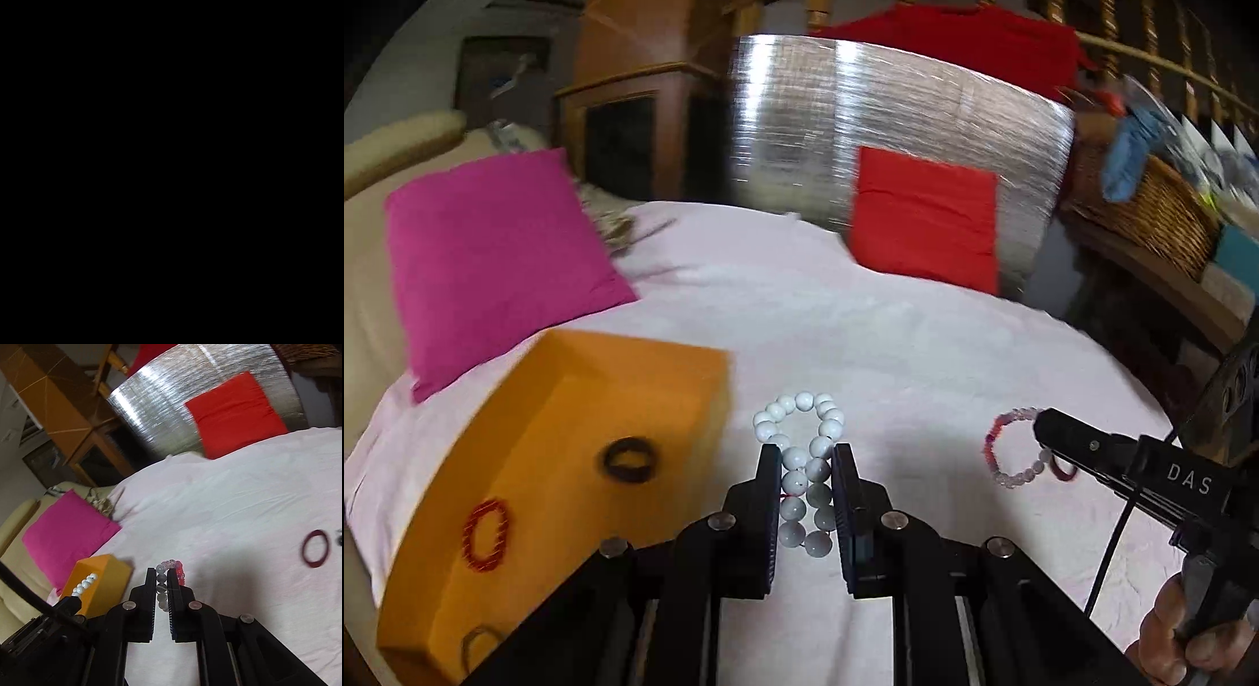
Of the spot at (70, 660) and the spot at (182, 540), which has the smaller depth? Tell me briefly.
That's the spot at (70, 660).
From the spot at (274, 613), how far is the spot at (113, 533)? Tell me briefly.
Looks like 598 mm.
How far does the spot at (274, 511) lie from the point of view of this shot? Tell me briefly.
254 mm or so.
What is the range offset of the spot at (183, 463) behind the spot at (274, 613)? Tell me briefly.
The spot at (183, 463) is 480 mm farther back.
